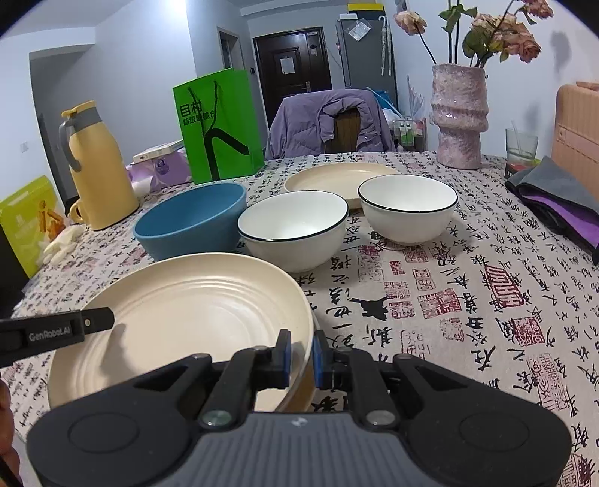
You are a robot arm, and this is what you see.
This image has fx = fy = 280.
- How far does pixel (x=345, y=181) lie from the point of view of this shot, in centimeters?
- Roughly 49.2 centimeters.
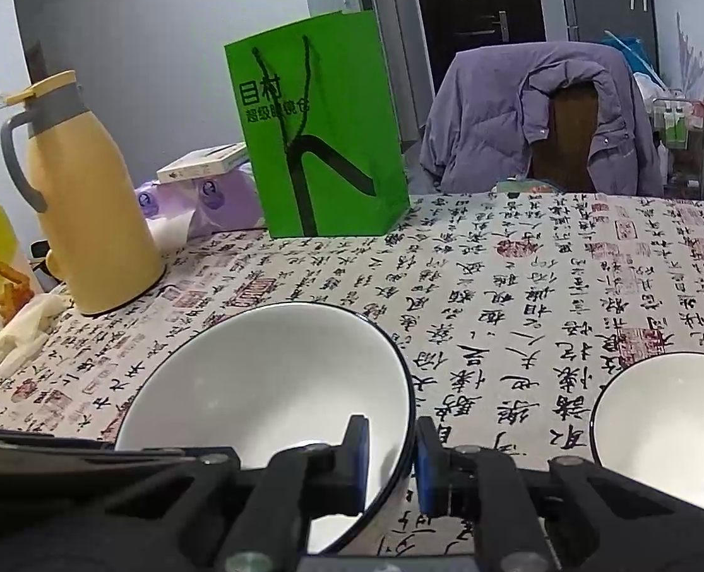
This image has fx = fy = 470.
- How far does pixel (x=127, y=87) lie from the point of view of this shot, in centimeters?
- Roughly 316.5 centimeters.
